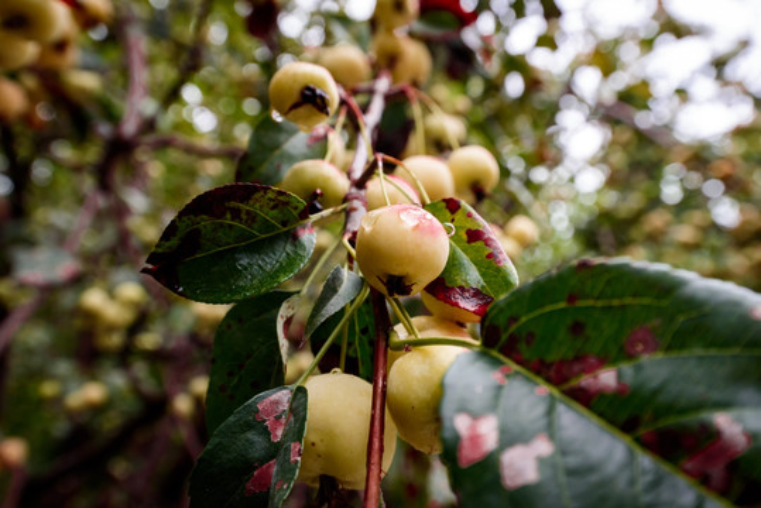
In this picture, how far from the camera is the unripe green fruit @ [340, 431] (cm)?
The unripe green fruit @ [340, 431] sits about 16.2 cm away.
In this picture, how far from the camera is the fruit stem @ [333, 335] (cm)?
The fruit stem @ [333, 335] sits about 17.3 cm away.
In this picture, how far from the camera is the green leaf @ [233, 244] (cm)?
The green leaf @ [233, 244] sits about 18.2 cm away.
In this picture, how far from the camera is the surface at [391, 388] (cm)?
The surface at [391, 388] sits about 15.9 cm away.
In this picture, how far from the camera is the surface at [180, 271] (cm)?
The surface at [180, 271] sits about 17.8 cm away.
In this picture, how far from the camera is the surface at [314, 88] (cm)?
The surface at [314, 88] sits about 21.2 cm away.
